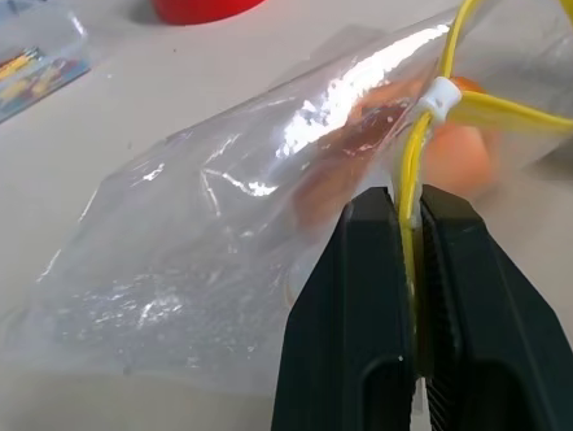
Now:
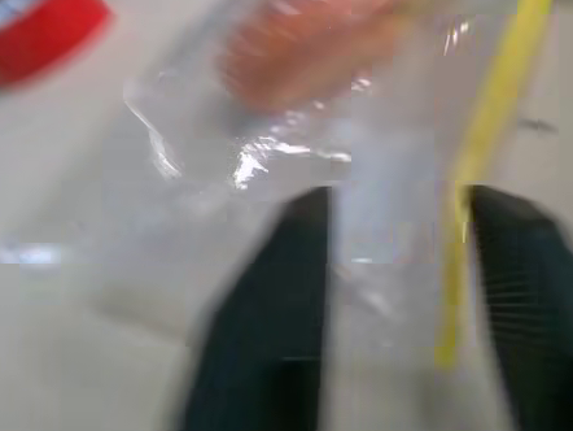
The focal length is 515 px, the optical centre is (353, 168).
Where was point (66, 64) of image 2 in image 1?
[229, 18]
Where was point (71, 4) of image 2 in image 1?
out of view
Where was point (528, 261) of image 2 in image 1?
on the gripper
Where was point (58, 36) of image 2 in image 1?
out of view
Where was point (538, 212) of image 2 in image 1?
on the gripper
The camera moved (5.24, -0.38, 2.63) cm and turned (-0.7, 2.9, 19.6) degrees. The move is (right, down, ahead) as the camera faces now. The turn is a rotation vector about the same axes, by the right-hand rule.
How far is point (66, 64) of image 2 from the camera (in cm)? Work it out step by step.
In image 1: (229, 18)
Lens distortion: small
Corrected for the turn = (229, 18) rotated by (0.7, -2.9, -19.6) degrees = (156, 65)
Parallax in x = 156 - 66 = 90 px
Pixels from centre = 156 - 353 = -197 px
Depth = (focal length * move right - pixels from centre * move ahead) / parallax = (515 * 5.24 - (-197) * 2.63) / 90 = (2698.6 - (-518.11)) / 90 = 3216.71 / 90 = 35.7 cm
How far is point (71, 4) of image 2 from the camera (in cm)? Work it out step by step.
In image 1: out of view, so can't triangulate
Depth ~ 37.0 cm
